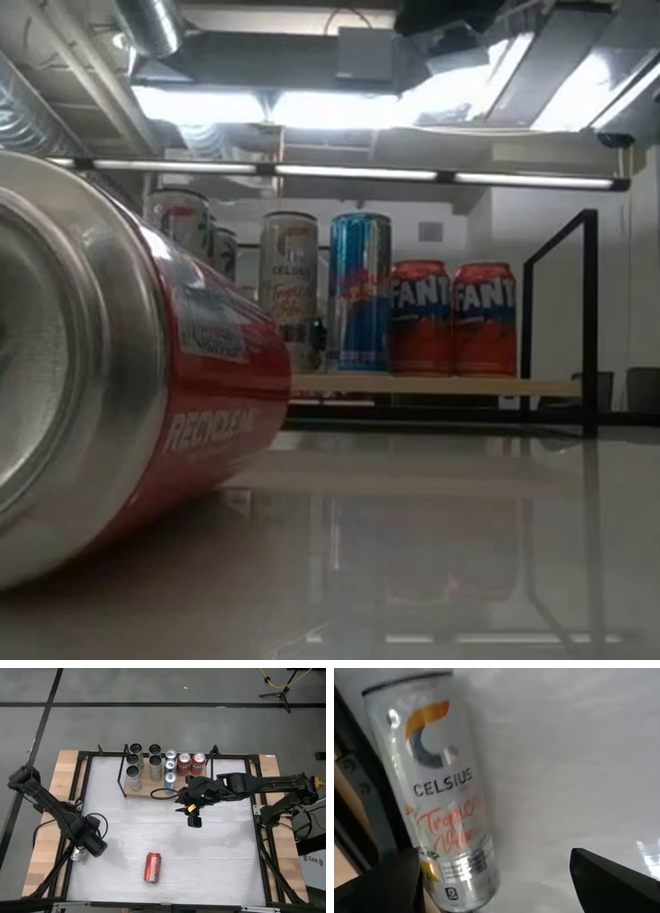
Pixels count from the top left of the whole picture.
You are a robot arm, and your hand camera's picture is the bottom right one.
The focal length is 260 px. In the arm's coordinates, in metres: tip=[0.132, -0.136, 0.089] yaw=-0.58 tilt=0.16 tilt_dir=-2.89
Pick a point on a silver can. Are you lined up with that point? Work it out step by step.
Silver can: pixel (443, 804)
Spot straight below the gripper: (496, 786)
Error right in the picture ≈ -0.028 m
Error up in the picture ≈ 0.008 m, ignoring height (the point only appears below the landing spot because of the viewpoint)
Picture right, in the arm's axes = (cos(yaw), sin(yaw)) = (cos(-0.58), sin(-0.58)) = (0.836, -0.548)
Picture up, in the arm's axes = (-sin(yaw), cos(yaw)) = (0.548, 0.836)
Move = error right × picture right + error up × picture up = -0.028 × (0.836, -0.548) + 0.008 × (0.548, 0.836) = (-0.019, 0.022) m
Goal = tip + move = (0.132, -0.136) + (-0.019, 0.022) = (0.113, -0.114) m
Length of the move = √((-0.019)² + 0.022²) = 0.029 m
Lined up (within 0.02 m)? 0.029 ≥ 0.02, so no
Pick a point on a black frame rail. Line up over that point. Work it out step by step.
Black frame rail: pixel (366, 803)
Spot straight below the gripper: (496, 786)
Error right in the picture ≈ -0.090 m
Error up in the picture ≈ -0.007 m
Picture right, in the arm's axes = (cos(yaw), sin(yaw)) = (cos(-0.58), sin(-0.58)) = (0.836, -0.548)
Picture up, in the arm's axes = (-sin(yaw), cos(yaw)) = (0.548, 0.836)
Move = error right × picture right + error up × picture up = -0.090 × (0.836, -0.548) + (-0.007) × (0.548, 0.836) = (-0.079, 0.043) m
Goal = tip + move = (0.132, -0.136) + (-0.079, 0.043) = (0.053, -0.093) m
Length of the move = √((-0.079)² + 0.043²) = 0.090 m
Lined up to begin with (within 0.02 m)? 0.090 ≥ 0.02, so no
